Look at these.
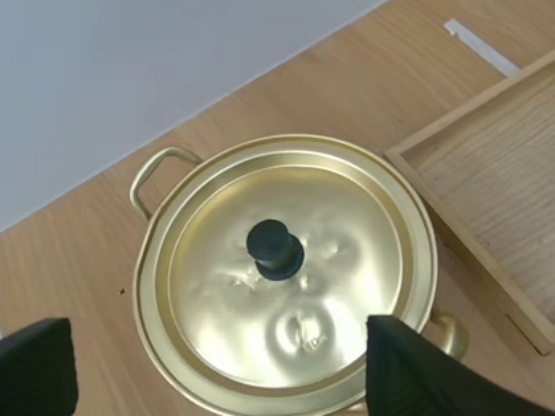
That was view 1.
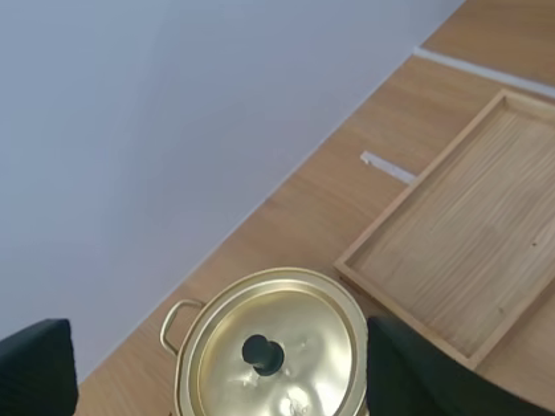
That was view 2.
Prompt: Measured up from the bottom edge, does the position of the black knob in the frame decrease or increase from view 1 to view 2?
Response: decrease

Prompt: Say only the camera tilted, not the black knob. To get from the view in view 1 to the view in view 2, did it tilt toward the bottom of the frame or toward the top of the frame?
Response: toward the top of the frame

